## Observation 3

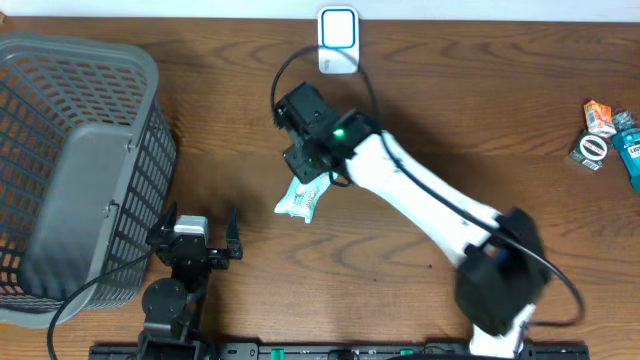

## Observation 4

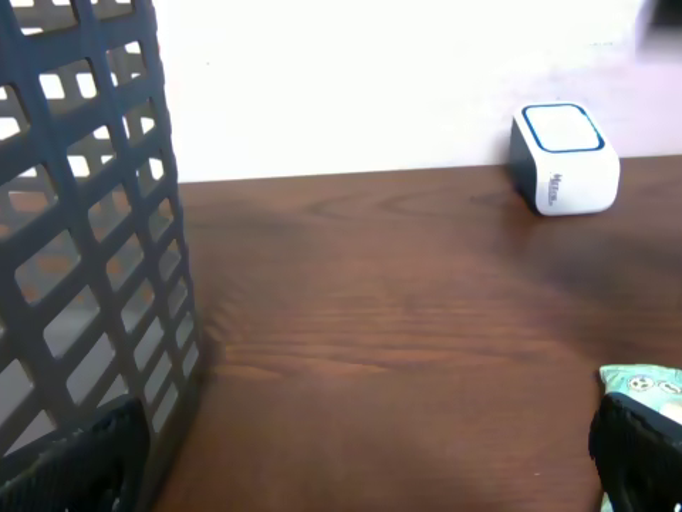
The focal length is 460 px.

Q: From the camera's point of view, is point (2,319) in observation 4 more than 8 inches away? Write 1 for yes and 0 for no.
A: 0
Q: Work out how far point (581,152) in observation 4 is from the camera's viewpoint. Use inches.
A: Point (581,152) in observation 4 sits about 18.0 inches away.
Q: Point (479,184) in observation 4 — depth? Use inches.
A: Its depth is about 22.2 inches.
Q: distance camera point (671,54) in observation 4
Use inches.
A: 20.9 inches or so.
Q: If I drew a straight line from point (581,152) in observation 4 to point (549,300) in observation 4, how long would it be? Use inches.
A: The distance is about 7.2 inches.
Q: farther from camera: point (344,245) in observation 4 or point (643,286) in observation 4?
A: Point (344,245) in observation 4, it's more distant.
